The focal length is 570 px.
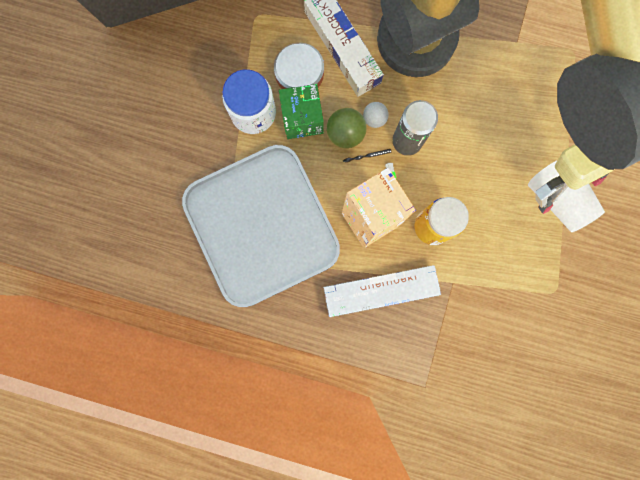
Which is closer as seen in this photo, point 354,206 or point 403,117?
point 354,206

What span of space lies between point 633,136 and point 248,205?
2.049 ft

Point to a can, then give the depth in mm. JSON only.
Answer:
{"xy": [414, 127], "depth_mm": 847}

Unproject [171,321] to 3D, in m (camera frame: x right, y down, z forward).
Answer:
(-0.441, 0.242, 1.696)

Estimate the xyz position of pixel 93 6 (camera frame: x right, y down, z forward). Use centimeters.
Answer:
(-35.5, -36.6, 89.4)

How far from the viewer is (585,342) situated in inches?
66.49

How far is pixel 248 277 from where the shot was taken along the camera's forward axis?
95.6 cm

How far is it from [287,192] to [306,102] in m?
0.153

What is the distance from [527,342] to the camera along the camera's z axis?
1689 mm

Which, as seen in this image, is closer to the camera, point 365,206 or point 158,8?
point 365,206

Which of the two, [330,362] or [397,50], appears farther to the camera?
[330,362]

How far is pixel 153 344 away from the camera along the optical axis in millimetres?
1486

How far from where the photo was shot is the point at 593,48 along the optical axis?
499mm

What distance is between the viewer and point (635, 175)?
5.707 ft

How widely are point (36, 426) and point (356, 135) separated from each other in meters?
1.357

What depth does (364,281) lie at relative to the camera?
920 millimetres

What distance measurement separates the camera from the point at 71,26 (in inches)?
39.54

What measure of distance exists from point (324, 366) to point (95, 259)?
2.911 feet
